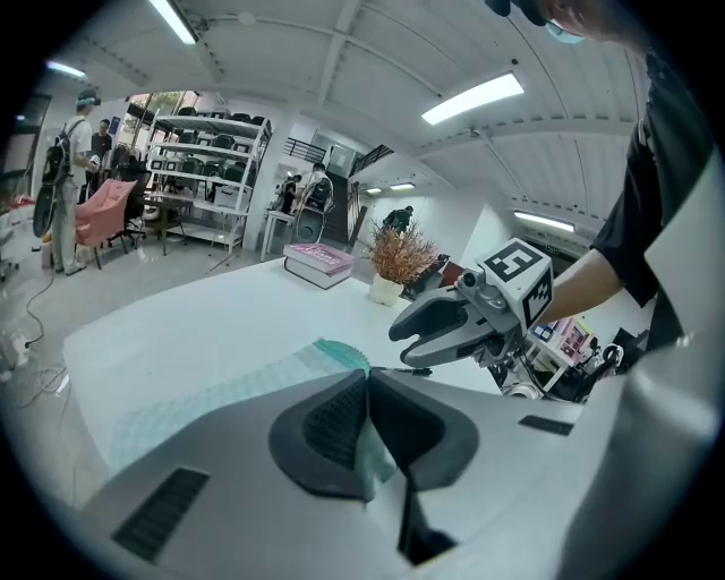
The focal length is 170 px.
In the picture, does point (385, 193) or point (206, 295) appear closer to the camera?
point (206, 295)

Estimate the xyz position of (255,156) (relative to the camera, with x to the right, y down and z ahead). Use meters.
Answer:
(-1.544, -1.883, 1.828)

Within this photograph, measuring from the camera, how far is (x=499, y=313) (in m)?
0.156

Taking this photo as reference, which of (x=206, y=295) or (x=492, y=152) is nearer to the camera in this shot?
(x=206, y=295)

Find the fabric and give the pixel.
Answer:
[343, 356]

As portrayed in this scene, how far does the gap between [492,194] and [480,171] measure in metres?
0.503

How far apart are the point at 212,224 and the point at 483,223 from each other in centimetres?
491.1

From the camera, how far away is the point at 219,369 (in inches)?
6.17

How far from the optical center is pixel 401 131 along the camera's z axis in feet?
7.692

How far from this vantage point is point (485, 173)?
7.952 feet

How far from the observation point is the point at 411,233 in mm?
445

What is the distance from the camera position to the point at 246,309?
0.273 meters

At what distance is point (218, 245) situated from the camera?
216.1cm

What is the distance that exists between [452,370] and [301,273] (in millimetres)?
466

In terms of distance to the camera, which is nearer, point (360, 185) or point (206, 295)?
point (206, 295)

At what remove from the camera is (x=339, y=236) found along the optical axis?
209.85 inches

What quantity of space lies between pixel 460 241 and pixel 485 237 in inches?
22.11

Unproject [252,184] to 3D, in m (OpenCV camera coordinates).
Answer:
(-1.806, -1.696, 2.215)
